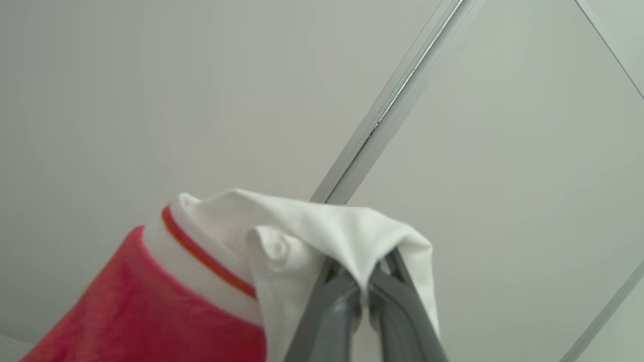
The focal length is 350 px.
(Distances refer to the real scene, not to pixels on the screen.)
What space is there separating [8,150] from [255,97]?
0.32 m

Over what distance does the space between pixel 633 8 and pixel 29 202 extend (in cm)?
103.0

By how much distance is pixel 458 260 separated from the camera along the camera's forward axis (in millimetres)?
655

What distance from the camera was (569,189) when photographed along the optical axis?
65.3cm

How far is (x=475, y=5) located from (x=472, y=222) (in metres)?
0.38

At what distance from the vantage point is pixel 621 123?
24.91 inches

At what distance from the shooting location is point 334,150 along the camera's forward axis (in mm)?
560

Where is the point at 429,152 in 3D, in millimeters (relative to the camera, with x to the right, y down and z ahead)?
(187, -49, 589)

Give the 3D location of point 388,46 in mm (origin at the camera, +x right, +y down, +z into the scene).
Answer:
(101, -201, 526)

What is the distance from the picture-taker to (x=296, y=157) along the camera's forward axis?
553 millimetres

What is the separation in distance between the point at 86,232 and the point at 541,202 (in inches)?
31.03

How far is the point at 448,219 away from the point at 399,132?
19.6 cm

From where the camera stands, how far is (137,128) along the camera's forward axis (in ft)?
1.66

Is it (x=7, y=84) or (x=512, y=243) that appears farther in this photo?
(x=512, y=243)

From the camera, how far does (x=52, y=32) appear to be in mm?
463

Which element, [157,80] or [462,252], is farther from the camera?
[462,252]

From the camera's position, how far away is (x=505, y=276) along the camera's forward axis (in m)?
0.68

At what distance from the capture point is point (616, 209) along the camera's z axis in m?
0.69

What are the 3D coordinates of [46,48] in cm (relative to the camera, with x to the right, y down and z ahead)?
(-33.3, -16.1, 46.7)

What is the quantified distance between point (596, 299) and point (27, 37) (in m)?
1.16

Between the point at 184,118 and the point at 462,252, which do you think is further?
the point at 462,252
